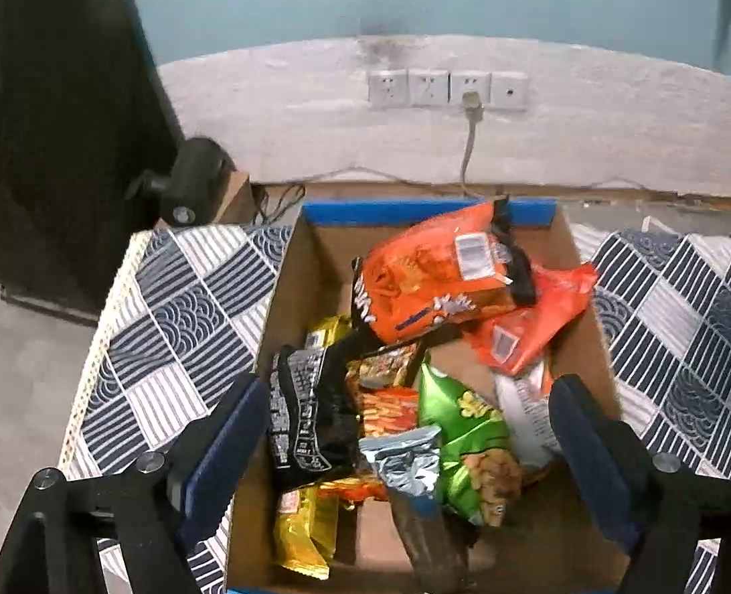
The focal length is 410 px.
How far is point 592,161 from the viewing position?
0.839 m

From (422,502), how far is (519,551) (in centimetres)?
11.9

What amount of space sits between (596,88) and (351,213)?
695 millimetres

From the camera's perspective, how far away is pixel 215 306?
0.433m

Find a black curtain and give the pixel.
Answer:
(9,83)

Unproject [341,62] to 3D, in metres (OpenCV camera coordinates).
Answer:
(-0.058, -0.472, 0.739)

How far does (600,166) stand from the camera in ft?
2.765

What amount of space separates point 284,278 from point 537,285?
185mm

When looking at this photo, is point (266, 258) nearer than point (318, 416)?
No

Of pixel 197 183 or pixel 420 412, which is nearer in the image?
pixel 420 412

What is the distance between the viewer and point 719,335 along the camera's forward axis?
32.5 cm

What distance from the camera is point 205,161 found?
2.888 feet

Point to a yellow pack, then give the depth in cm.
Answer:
(303,532), 23.9 cm

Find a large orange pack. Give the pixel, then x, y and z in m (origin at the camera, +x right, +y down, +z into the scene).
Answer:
[437,277], at (0.051, -0.014, 0.287)

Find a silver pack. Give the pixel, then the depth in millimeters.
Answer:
(403,465), 229 millimeters

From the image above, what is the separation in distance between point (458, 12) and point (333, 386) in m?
0.712

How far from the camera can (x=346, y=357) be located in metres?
0.251

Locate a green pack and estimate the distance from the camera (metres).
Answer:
(470,444), 0.243 metres

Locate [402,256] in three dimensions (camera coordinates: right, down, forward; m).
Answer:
(0.027, -0.029, 0.296)

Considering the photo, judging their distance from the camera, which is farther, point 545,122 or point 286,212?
point 286,212

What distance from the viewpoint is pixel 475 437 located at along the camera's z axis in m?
0.245

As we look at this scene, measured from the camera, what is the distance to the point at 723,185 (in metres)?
0.782

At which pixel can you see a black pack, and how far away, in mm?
[303, 418], 237 mm
